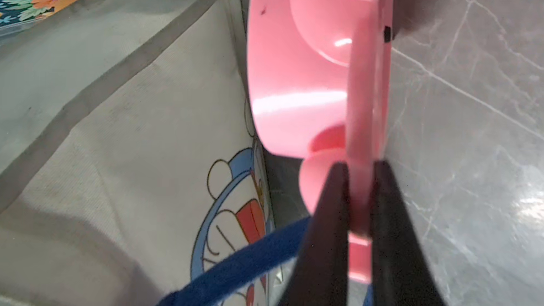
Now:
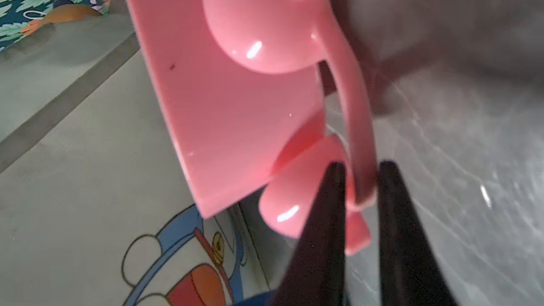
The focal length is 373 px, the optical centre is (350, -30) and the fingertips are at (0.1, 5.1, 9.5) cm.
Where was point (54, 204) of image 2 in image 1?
[158, 114]
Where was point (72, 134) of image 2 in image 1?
[173, 62]
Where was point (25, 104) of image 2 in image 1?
[126, 37]
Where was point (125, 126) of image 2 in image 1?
[205, 67]
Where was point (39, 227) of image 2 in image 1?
[148, 130]
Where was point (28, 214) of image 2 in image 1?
[142, 117]
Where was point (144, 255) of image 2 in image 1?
[221, 177]
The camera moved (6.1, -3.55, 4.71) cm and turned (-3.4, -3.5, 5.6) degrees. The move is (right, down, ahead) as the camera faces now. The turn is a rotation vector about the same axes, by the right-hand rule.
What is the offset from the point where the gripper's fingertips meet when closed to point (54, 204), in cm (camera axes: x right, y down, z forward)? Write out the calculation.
Same point in image 1: (158, 114)
Lens distortion: small
With the camera's turn undone = (158, 114) rotated by (3.4, 3.5, -5.6) degrees = (203, 102)
Parallax in x = 203 − 54 = 149 px
Pixels from centre = 203 − 350 = -147 px
Depth = (focal length × move right − pixels from centre × move ahead) / parallax = (373 × 6.1 − (-147) × 4.71) / 149 = (2275.3 − (-692.37)) / 149 = 2967.67 / 149 = 19.9 cm
Right of the camera ≈ -16.0 cm
Down from the camera ≈ 11.8 cm
From the fingertips = (right, down, depth) − fingertips = (-16.0, 11.8, 19.9) − (0.1, 5.1, 9.5) = (-16.1, 6.7, 10.4) cm
Is that point where the fingertips would close? no
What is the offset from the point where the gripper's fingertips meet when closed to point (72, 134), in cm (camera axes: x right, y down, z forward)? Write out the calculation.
Same point in image 1: (173, 62)
Lens distortion: small
With the camera's turn undone = (173, 62) rotated by (3.4, 3.5, -5.6) degrees = (211, 52)
Parallax in x = 211 − 72 = 139 px
Pixels from centre = 211 − 350 = -139 px
Depth = (focal length × move right − pixels from centre × move ahead) / parallax = (373 × 6.1 − (-139) × 4.71) / 139 = (2275.3 − (-654.69)) / 139 = 2929.99 / 139 = 21.1 cm
Right of the camera ≈ -15.8 cm
Down from the camera ≈ 8.8 cm
From the fingertips = (right, down, depth) − fingertips = (-15.8, 8.8, 21.1) − (0.1, 5.1, 9.5) = (-15.9, 3.7, 11.6) cm
Is that point where the fingertips would close? no
